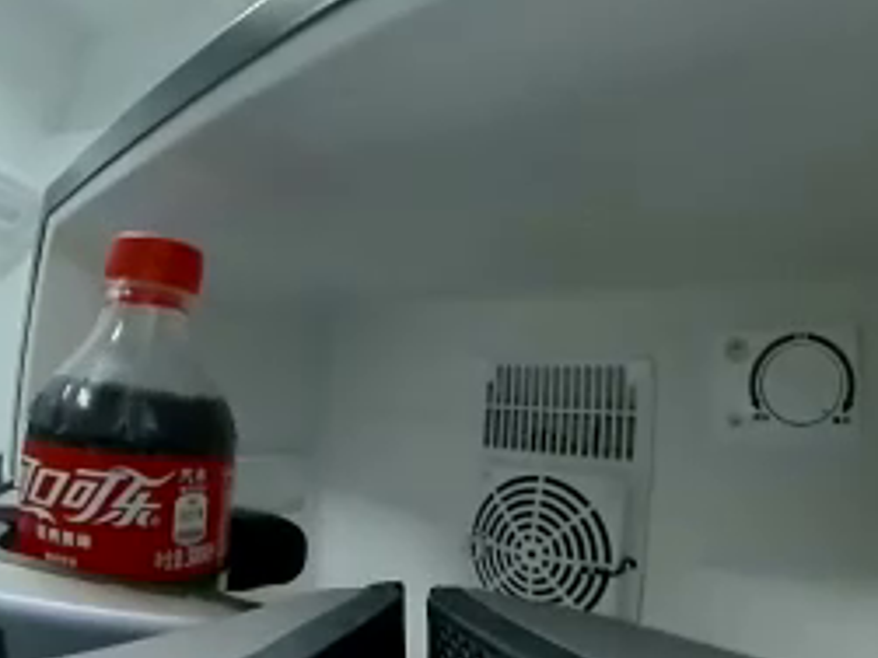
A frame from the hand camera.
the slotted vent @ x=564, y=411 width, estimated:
0.047 m
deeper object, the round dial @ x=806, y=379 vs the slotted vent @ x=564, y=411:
the slotted vent
